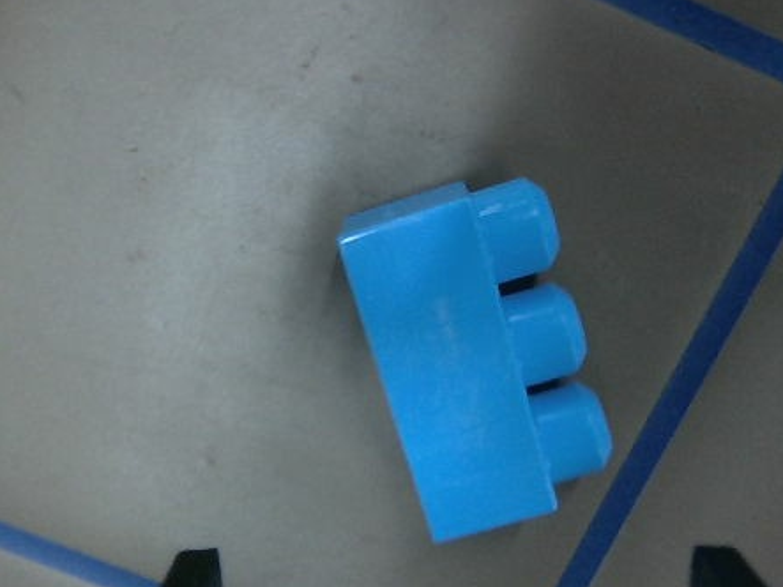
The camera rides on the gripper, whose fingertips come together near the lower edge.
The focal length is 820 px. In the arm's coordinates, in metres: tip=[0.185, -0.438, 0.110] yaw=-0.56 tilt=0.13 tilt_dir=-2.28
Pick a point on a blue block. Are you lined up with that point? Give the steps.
Blue block: at (460, 349)
Going straight down, the gripper lands at: (447, 412)
Offset right in the picture ≈ 0.004 m
Offset up in the picture ≈ 0.019 m
Picture right, in the arm's axes = (cos(yaw), sin(yaw)) = (cos(-0.56), sin(-0.56)) = (0.847, -0.531)
Picture up, in the arm's axes = (-sin(yaw), cos(yaw)) = (0.531, 0.847)
Move = offset right × picture right + offset up × picture up = 0.004 × (0.847, -0.531) + 0.019 × (0.531, 0.847) = (0.013, 0.014) m
New position = tip + move = (0.185, -0.438) + (0.013, 0.014) = (0.198, -0.424) m
Distance to move = √(0.013² + 0.014²) = 0.019 m
Lined up (within 0.02 m)? 0.019 < 0.02, so yes
